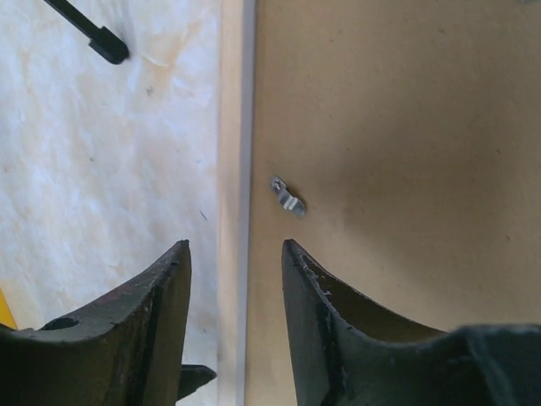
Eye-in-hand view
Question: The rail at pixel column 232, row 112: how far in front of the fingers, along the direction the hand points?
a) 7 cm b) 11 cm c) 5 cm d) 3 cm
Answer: a)

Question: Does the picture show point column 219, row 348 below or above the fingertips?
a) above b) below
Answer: b)

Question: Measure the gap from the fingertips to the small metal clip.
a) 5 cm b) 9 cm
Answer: a)

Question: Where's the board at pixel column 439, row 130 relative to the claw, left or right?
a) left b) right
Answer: b)

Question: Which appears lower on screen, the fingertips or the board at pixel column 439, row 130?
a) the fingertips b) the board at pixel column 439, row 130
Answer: a)

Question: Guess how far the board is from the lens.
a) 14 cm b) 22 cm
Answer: a)

